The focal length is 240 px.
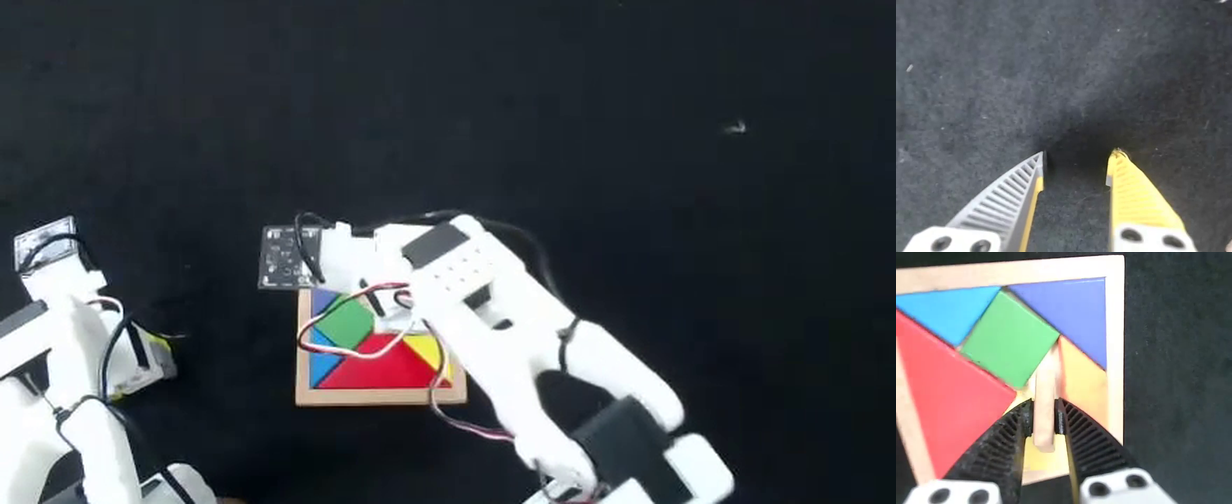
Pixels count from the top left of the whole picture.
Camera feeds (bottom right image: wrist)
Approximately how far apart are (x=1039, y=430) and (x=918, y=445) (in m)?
0.067

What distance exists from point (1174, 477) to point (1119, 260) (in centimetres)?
16.9

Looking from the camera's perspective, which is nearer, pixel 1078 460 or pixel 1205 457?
pixel 1078 460

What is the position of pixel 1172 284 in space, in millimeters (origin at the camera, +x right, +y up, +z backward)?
(66, 53, -141)

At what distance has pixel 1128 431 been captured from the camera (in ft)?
0.548

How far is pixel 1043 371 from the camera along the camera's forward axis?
12.8 cm

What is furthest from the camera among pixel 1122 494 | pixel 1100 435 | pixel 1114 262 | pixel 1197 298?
pixel 1197 298

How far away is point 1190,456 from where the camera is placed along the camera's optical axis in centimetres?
18.9

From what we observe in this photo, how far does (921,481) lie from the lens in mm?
135

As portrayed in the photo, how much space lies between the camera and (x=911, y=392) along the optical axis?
0.118 meters

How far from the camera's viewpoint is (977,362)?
0.394 feet

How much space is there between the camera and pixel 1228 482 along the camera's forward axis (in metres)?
0.210

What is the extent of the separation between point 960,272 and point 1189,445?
0.192m

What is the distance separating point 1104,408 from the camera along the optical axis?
0.486 ft

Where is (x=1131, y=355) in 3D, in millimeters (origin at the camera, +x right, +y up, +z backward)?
(44, 12, -149)

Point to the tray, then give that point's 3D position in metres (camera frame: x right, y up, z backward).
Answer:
[1115, 346], at (0.031, 0.016, -0.136)

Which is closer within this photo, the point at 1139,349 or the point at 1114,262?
the point at 1114,262

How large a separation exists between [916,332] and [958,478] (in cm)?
7.0
